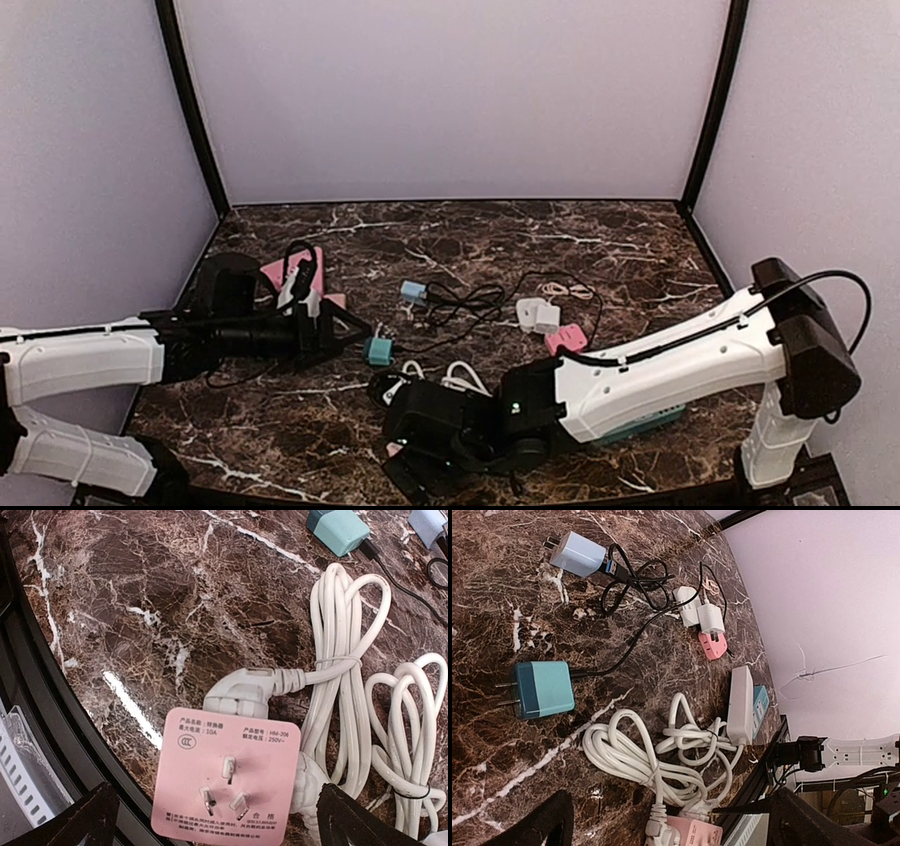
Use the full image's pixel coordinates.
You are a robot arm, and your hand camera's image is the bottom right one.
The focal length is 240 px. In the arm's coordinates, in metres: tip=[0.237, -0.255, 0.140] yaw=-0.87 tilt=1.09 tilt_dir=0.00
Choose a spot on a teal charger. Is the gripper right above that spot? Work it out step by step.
Teal charger: at (541, 689)
Going straight down, the gripper lands at: (552, 778)
Gap right in the picture ~ -0.025 m
Gap up in the picture ~ 0.067 m
Picture right, in the arm's axes = (cos(yaw), sin(yaw)) = (cos(-0.87), sin(-0.87)) = (0.645, -0.764)
Picture up, in the arm's axes = (-sin(yaw), cos(yaw)) = (0.764, 0.645)
Move = gap right * picture right + gap up * picture up = -0.025 * (0.645, -0.764) + 0.067 * (0.764, 0.645) = (0.035, 0.062) m
Goal = tip + move = (0.237, -0.255) + (0.035, 0.062) = (0.272, -0.193) m
Length of the move = sqrt(0.035**2 + 0.062**2) = 0.071 m
Lined up (within 0.02 m)? 0.071 >= 0.02, so no
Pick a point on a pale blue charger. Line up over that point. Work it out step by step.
Pale blue charger: at (578, 553)
Going straight down, the gripper lands at: (552, 778)
Gap right in the picture ~ -0.025 m (measured in the arm's xy plane; from this camera angle, the point appears right of the landing spot)
Gap up in the picture ~ 0.191 m
Picture right, in the arm's axes = (cos(yaw), sin(yaw)) = (cos(-0.87), sin(-0.87)) = (0.645, -0.764)
Picture up, in the arm's axes = (-sin(yaw), cos(yaw)) = (0.764, 0.645)
Move = gap right * picture right + gap up * picture up = -0.025 * (0.645, -0.764) + 0.191 * (0.764, 0.645) = (0.130, 0.142) m
Goal = tip + move = (0.237, -0.255) + (0.130, 0.142) = (0.367, -0.113) m
Length of the move = sqrt(0.130**2 + 0.142**2) = 0.193 m
Lined up already (within 0.02 m)? 0.193 >= 0.02, so no
